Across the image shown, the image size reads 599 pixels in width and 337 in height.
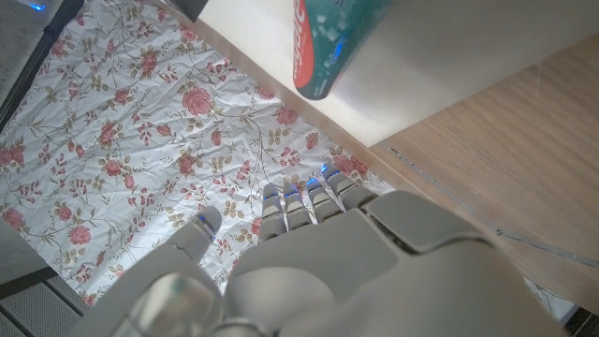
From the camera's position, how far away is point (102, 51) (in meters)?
0.66

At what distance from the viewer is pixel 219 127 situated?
2.022ft

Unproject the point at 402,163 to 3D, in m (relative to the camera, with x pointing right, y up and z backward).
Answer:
(0.166, 0.014, -0.321)

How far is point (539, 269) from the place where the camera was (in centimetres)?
31.6

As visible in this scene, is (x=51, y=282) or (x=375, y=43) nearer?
(x=375, y=43)

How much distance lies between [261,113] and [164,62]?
1.098 ft

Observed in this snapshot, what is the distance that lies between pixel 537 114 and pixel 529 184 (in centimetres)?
8.4

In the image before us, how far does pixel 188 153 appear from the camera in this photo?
626 millimetres

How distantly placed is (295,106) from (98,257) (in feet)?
2.44

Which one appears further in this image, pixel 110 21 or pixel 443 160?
pixel 110 21

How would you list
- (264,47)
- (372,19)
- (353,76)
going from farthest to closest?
(264,47)
(353,76)
(372,19)

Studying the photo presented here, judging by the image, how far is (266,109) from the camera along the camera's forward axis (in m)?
0.60

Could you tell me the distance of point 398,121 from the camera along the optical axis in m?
0.20

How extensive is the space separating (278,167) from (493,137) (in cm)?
47.3

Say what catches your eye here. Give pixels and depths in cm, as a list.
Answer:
- cloth (122, 159): 64.0 cm
- tube (332, 42): 10.6 cm

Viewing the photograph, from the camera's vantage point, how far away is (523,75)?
0.304 ft

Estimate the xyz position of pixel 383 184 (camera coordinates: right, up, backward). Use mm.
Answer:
(238, -29, -563)

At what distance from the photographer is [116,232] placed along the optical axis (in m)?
0.65
